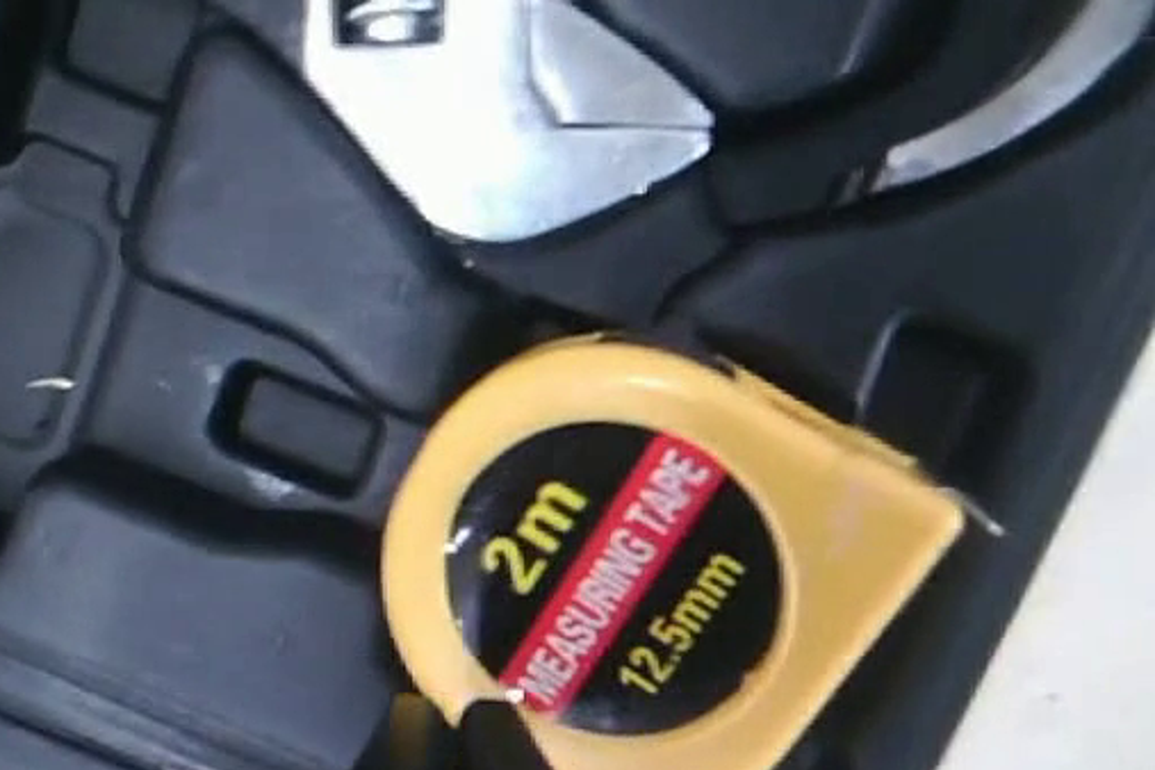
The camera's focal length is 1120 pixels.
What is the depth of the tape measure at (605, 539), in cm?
14.1
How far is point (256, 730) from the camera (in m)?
0.16
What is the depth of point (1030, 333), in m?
0.14
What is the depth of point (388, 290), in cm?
14.9
